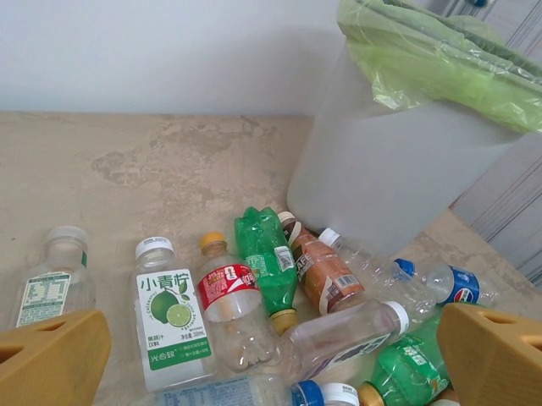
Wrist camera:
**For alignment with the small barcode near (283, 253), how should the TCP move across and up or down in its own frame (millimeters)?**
Right 16 mm, down 160 mm.

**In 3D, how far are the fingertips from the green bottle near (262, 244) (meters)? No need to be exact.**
0.32 m.

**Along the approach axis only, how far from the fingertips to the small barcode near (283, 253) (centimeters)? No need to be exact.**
26 cm.

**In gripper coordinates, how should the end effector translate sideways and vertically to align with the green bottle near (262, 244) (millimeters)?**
Left 9 mm, down 156 mm.

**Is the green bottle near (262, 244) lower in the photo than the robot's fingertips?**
No.

